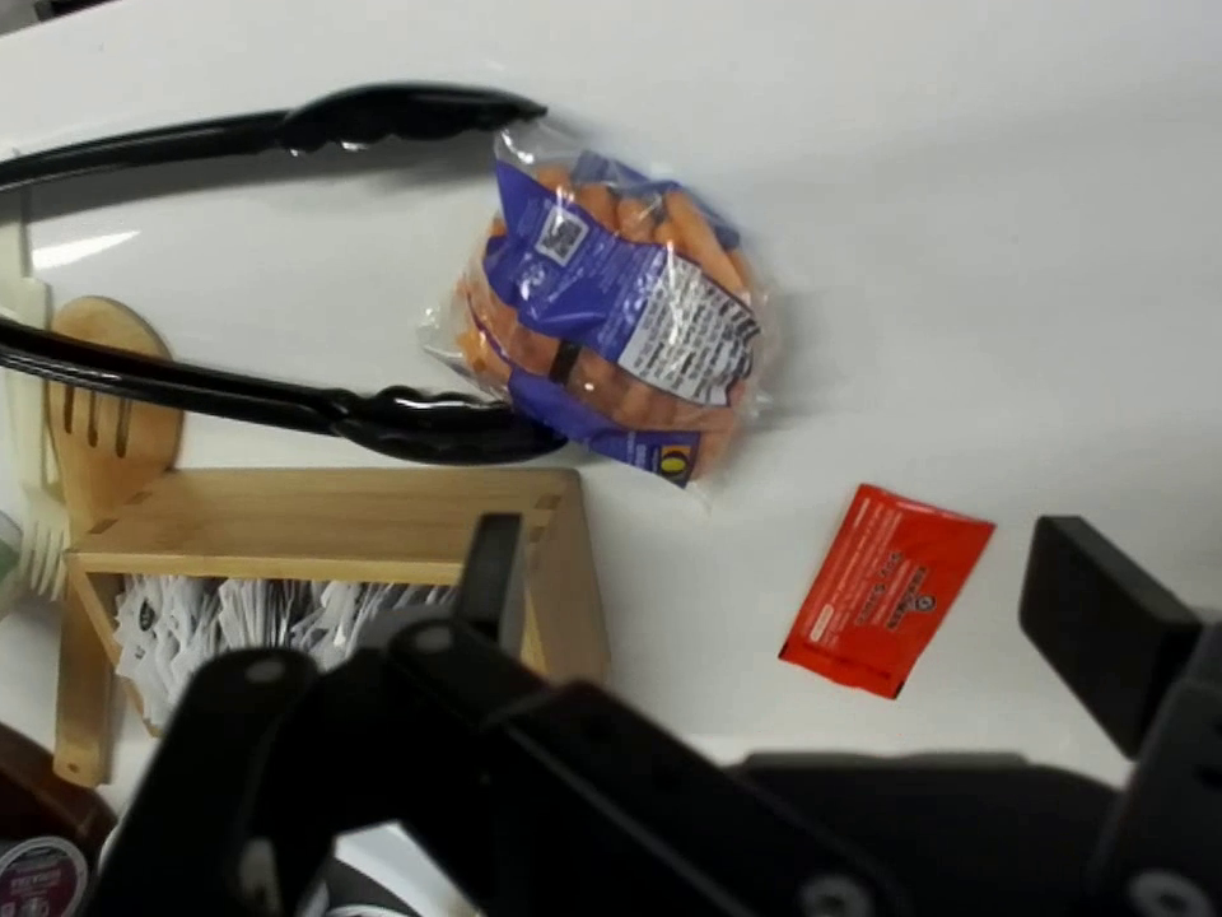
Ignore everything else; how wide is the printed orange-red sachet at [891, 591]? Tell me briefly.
Around 4.6 cm across.
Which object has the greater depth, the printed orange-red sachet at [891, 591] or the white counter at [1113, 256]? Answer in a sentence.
It's the printed orange-red sachet.
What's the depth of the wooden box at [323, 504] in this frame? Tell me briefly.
Approximately 33.4 cm.
